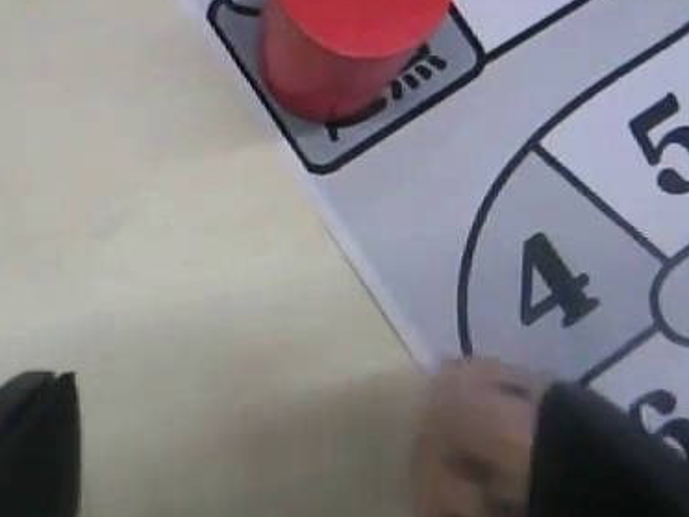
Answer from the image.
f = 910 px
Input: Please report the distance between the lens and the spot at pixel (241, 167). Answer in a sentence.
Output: From the lens, the spot at pixel (241, 167) is about 21.2 centimetres away.
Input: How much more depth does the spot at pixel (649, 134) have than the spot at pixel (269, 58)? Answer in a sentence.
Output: The difference in camera distance, the spot at pixel (649, 134) minus the spot at pixel (269, 58), is 3.0 centimetres.
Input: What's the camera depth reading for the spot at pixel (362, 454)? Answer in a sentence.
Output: The camera is separated from the spot at pixel (362, 454) by 21.1 centimetres.
